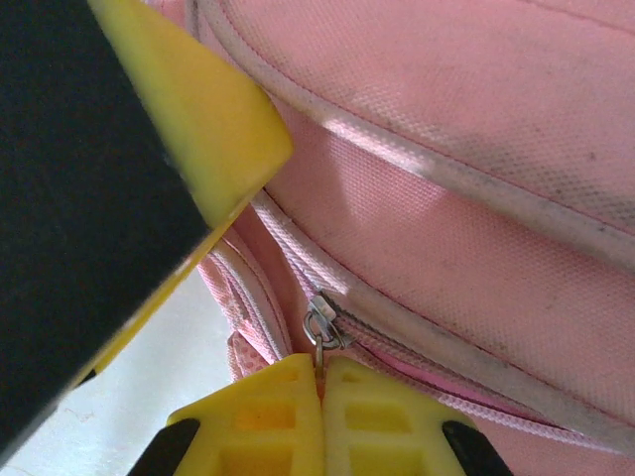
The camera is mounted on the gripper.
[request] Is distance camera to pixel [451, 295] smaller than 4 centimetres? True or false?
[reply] false
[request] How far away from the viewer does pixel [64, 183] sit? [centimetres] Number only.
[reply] 4.2
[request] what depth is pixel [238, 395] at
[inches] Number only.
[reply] 2.9
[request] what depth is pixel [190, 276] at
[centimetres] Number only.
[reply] 20.0
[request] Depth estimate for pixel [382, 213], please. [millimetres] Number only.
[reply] 84
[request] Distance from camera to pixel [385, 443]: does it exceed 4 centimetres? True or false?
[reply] true
